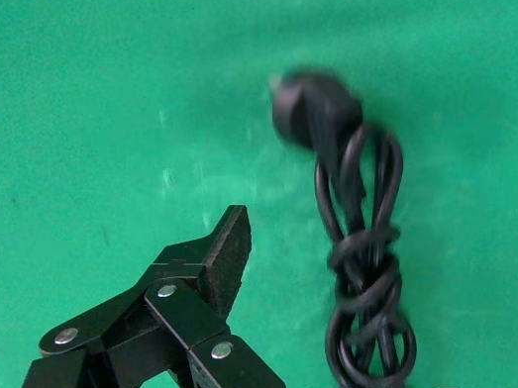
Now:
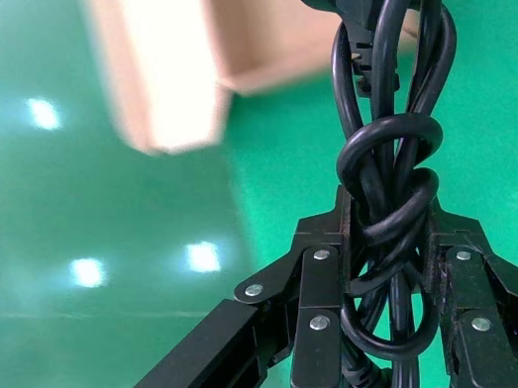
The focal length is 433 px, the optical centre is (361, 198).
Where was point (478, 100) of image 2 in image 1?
[92, 15]
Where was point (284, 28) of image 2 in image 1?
out of view
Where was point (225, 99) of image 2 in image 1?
out of view
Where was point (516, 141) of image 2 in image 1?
[161, 90]
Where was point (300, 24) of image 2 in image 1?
out of view
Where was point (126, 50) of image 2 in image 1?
out of view
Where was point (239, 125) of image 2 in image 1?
out of view
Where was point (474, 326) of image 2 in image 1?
on the gripper
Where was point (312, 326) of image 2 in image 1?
on the gripper
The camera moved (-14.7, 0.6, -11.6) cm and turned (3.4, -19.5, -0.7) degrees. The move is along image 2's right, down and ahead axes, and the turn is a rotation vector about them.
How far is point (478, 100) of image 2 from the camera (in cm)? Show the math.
In image 1: (92, 15)
Lens distortion: small
Without the rotation = (92, 15) rotated by (-3.4, 19.5, 0.7) degrees = (271, 64)
Disparity in x = 271 - 478 = -207 px
Pixels from centre = 271 - 361 = -90 px
Depth = (focal length * move right - pixels from centre * move ahead) / disparity = (433 * (-14.7) - (-90) * (-11.6)) / (-207) = (-6365.1 - 1044) / (-207) = -7409.1 / (-207) = 35.8 cm
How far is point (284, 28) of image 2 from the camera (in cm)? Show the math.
In image 1: out of view, so can't triangulate
Estimated depth: about 40.3 cm
